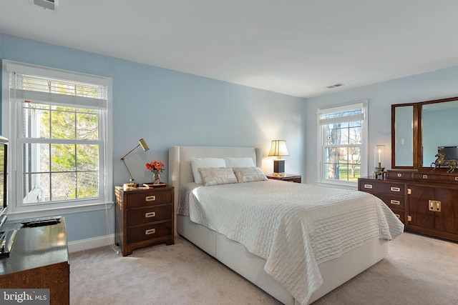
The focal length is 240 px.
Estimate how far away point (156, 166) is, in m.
3.12
